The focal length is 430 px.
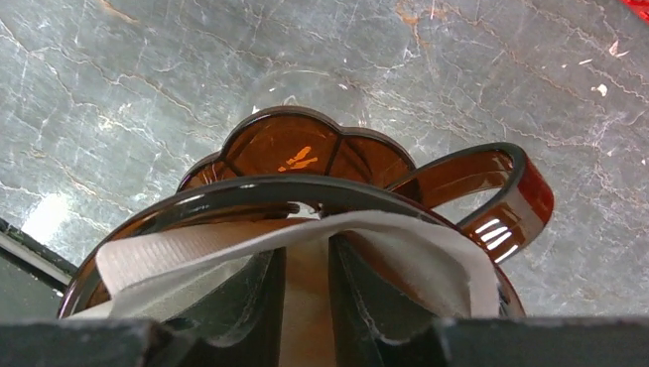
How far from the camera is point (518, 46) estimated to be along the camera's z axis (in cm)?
26.9

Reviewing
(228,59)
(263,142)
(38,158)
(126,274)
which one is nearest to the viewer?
(126,274)

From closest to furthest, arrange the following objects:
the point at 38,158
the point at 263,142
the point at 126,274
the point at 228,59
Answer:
1. the point at 126,274
2. the point at 263,142
3. the point at 228,59
4. the point at 38,158

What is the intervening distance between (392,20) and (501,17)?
0.066m

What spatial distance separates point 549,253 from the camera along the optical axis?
0.327 metres

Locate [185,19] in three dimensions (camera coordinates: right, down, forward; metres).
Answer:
(-0.085, -0.100, 0.259)

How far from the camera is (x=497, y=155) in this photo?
0.100 metres

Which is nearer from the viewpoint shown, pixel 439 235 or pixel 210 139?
pixel 439 235

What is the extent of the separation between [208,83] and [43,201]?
0.155 metres

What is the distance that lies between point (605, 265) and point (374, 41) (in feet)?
0.814

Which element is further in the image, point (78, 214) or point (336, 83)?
point (78, 214)

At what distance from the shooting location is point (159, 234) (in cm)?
8.5

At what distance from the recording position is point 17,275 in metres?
0.327

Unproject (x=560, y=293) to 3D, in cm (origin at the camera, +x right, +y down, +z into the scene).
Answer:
(18.7, 8.7, 34.1)

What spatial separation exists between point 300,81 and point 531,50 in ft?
0.478

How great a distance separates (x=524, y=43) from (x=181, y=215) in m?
0.256

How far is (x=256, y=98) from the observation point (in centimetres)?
27.8

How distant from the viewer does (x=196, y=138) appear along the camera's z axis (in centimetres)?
28.8

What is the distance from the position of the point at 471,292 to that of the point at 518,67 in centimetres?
23.1

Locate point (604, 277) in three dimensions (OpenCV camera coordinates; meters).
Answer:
(0.218, 0.073, 0.336)

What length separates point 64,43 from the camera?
0.263 meters

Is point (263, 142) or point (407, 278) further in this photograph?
point (263, 142)

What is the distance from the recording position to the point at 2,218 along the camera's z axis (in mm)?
309
